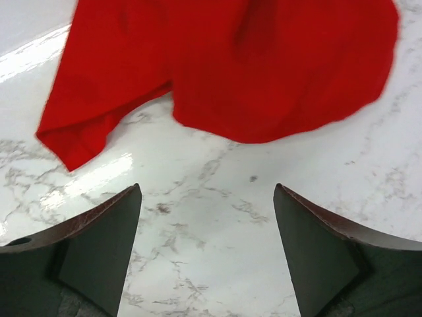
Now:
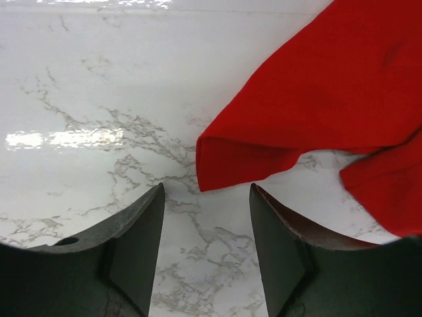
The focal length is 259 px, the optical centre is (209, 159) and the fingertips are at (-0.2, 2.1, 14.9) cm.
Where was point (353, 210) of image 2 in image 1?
[204, 138]
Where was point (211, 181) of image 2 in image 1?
[73, 162]
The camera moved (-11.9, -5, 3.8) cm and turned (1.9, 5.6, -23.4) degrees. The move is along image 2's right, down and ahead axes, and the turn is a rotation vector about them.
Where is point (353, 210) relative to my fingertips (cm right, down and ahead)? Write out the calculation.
Same point in image 1: (204, 138)
Lens distortion: small
With the camera's turn undone = (204, 138) rotated by (-1.9, -5.6, 23.4) degrees = (186, 141)
Shift in x = 186 - 353 = -167 px
Pixels from centre = 186 - 209 = -23 px
Depth = (focal length × move right - pixels from centre × move ahead) / shift = (259 × (-11.9) - (-23) × 3.8) / (-167) = (-3082.1 - (-87.4)) / (-167) = -2994.7 / (-167) = 17.9 cm
Right of the camera = (x - centre x) × depth / focal length = (353 - 209) × 17.9 / 259 = 10.0 cm
Down from the camera = (y - centre y) × depth / focal length = (210 - 159) × 17.9 / 259 = 3.5 cm
Offset = (right, down, depth) - fingertips = (10.0, 3.5, 17.9) - (-0.2, 2.1, 14.9) = (10.2, 1.4, 3.0) cm
Would closing now pinch that exact spot? no
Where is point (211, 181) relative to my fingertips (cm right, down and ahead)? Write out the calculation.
Same point in image 1: (73, 162)
Lens distortion: small
With the camera's turn undone = (73, 162) rotated by (-1.9, -5.6, 23.4) degrees = (49, 108)
Shift in x = 49 - 211 = -162 px
Pixels from centre = 49 - 209 = -160 px
Depth = (focal length × move right - pixels from centre × move ahead) / shift = (259 × (-11.9) - (-160) × 3.8) / (-162) = (-3082.1 - (-608)) / (-162) = -2474.1 / (-162) = 15.3 cm
Right of the camera = (x - centre x) × depth / focal length = (211 - 209) × 15.3 / 259 = 0.1 cm
Down from the camera = (y - centre y) × depth / focal length = (181 - 159) × 15.3 / 259 = 1.3 cm
Offset = (right, down, depth) - fingertips = (0.1, 1.3, 15.3) - (-0.2, 2.1, 14.9) = (0.3, -0.8, 0.4) cm
Would closing now pinch that exact spot? maybe
